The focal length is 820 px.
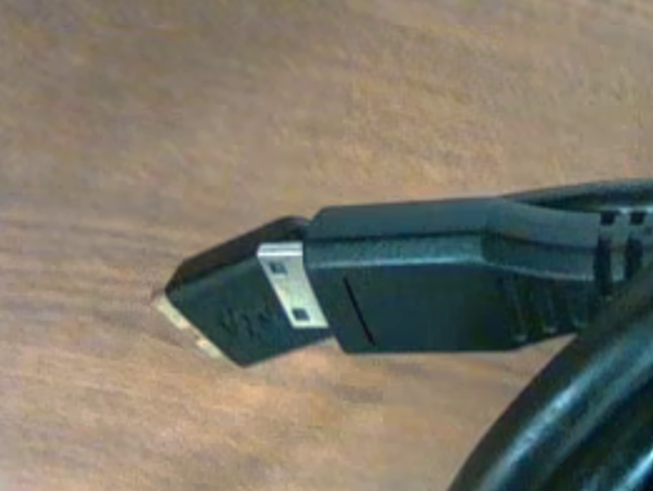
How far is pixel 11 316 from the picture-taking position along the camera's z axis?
310mm

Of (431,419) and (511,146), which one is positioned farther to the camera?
(511,146)

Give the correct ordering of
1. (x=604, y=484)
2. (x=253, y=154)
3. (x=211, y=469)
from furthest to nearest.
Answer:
1. (x=253, y=154)
2. (x=211, y=469)
3. (x=604, y=484)

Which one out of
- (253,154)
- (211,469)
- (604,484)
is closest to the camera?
(604,484)

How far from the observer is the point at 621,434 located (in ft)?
0.20

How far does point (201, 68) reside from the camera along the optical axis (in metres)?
0.33

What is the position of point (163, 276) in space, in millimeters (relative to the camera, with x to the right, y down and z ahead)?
(-57, 12, 317)

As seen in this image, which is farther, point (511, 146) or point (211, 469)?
point (511, 146)

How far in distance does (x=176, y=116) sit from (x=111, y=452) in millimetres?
125

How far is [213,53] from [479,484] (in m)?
0.28

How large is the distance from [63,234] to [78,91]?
0.173 ft

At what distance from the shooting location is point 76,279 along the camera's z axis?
314 millimetres

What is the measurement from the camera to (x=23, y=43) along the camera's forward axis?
12.87 inches

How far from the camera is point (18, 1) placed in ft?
1.08

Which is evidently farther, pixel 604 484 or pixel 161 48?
pixel 161 48

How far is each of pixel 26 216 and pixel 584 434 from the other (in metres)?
0.28

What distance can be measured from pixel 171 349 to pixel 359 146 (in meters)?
0.10

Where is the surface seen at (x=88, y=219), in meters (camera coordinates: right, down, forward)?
(-0.082, -0.008, 0.318)

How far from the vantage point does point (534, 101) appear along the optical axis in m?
0.34

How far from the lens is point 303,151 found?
1.079 ft

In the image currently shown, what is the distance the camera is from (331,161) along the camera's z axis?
0.33 metres

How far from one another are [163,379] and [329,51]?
0.14 meters

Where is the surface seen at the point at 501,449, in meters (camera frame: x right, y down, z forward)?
(0.015, 0.018, 0.068)
